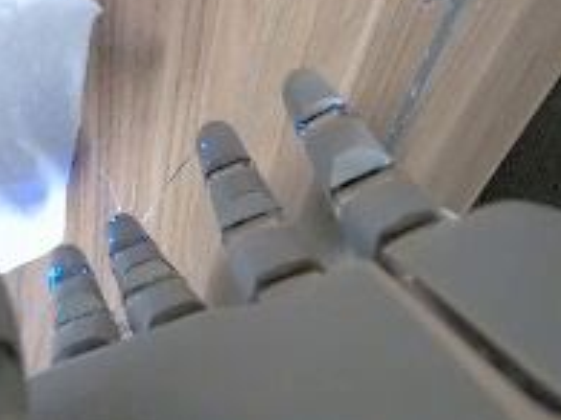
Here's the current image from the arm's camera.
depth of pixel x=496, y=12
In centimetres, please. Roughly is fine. The camera is 44 cm from pixel x=496, y=12.
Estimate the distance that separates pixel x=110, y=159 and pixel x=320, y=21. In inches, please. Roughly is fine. Roughly 4 in.
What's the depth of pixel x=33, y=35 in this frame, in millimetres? It's 169 mm away.
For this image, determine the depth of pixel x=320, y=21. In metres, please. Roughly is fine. 0.30 m from the camera.
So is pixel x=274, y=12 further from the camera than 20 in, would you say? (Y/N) N.
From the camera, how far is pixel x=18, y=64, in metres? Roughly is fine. Pixel x=18, y=64 sits about 0.17 m away.
